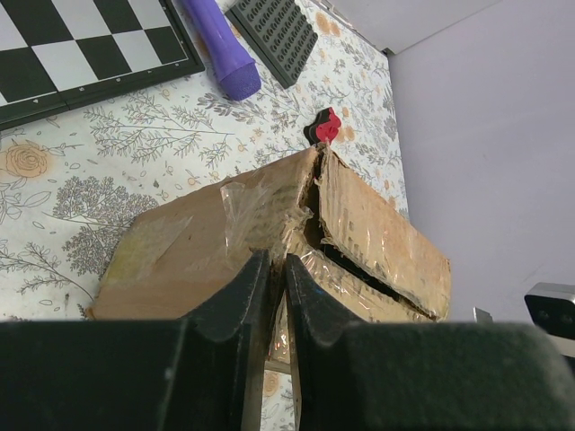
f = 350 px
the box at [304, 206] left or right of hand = right
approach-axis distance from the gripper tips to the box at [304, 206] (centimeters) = 2.6
